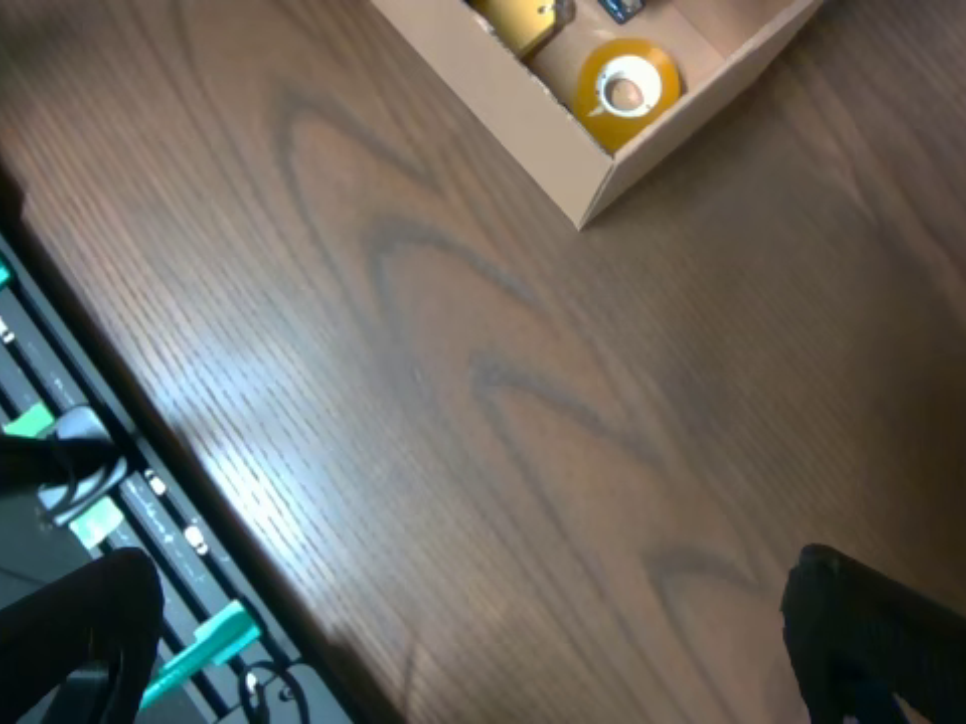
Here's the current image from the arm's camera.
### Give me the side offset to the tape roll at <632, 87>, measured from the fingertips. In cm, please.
9.1 cm right

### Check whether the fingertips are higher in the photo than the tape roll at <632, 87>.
No

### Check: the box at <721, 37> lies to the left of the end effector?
No

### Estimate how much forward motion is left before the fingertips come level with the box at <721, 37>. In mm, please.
343 mm

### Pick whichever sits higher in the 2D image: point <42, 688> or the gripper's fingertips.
The gripper's fingertips

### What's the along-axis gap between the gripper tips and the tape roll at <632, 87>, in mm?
316 mm

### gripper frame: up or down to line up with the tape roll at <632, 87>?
Up

